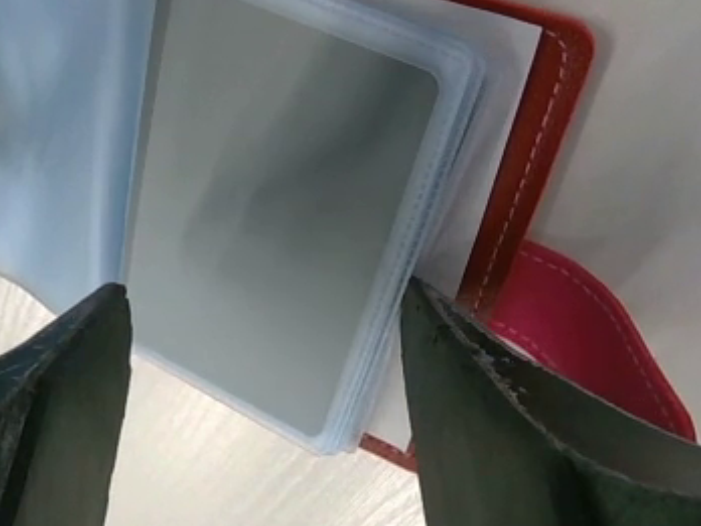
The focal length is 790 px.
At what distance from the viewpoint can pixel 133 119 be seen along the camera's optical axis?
0.155 m

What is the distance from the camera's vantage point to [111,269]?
0.586 feet

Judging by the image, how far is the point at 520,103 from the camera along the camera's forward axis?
13.1 centimetres

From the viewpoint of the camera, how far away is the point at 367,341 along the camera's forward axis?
16.1cm

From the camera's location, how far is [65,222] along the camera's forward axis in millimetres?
178

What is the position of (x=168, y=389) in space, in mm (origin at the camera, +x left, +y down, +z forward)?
(47, 33, 204)

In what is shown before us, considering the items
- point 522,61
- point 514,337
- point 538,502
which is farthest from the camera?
point 514,337

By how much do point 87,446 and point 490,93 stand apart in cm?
8.3

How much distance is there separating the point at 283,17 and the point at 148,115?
37 mm

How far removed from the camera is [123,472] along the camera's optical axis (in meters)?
0.229

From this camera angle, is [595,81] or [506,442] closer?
[506,442]

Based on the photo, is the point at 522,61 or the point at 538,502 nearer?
the point at 538,502

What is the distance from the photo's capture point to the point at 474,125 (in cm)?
13.2

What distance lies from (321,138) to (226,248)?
35 mm

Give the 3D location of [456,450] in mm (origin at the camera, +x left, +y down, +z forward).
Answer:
(-14, 24, 108)

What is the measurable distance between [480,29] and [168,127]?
6.4cm

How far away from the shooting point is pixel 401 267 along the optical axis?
0.150 m

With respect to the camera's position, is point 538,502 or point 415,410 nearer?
point 538,502

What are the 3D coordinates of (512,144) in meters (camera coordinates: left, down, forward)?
(-0.027, -0.020, 0.135)

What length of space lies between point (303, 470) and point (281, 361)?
40 millimetres

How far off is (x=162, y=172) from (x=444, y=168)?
59mm

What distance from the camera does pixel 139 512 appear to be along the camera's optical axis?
0.236 meters

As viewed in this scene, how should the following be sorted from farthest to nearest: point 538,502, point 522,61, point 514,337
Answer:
point 514,337
point 522,61
point 538,502
